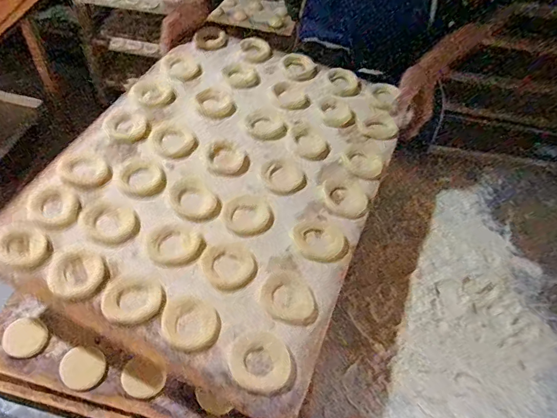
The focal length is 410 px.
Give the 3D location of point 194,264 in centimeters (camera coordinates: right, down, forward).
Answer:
(-10.4, 6.9, 48.9)

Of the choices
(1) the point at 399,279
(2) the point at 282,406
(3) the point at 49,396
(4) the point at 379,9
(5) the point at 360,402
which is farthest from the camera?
(4) the point at 379,9

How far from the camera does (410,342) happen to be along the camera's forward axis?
60.8 cm

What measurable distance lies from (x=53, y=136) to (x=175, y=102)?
59.53 inches

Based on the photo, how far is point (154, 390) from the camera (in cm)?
46.7

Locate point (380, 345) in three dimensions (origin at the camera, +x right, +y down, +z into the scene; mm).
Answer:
(143, 196, 599)

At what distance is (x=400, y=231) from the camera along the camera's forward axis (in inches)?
28.89

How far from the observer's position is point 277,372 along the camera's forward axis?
1.419 feet

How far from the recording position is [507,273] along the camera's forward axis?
0.702 metres

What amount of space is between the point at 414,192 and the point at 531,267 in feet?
0.703

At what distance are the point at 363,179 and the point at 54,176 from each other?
436mm

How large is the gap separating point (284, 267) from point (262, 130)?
0.779ft

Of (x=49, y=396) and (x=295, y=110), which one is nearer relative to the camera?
(x=49, y=396)

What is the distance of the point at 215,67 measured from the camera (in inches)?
28.72

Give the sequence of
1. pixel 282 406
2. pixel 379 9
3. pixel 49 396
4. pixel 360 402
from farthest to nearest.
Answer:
pixel 379 9
pixel 360 402
pixel 49 396
pixel 282 406

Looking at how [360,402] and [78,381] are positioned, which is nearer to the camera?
[78,381]

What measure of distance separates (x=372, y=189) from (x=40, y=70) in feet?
5.762

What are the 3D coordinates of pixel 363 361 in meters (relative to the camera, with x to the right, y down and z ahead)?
(0.116, 0.215, 0.580)

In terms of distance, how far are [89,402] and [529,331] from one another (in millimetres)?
625

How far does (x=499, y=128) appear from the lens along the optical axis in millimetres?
818

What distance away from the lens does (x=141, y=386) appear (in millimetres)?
468

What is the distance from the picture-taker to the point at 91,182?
52.7 cm

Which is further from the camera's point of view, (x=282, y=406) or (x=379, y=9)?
(x=379, y=9)
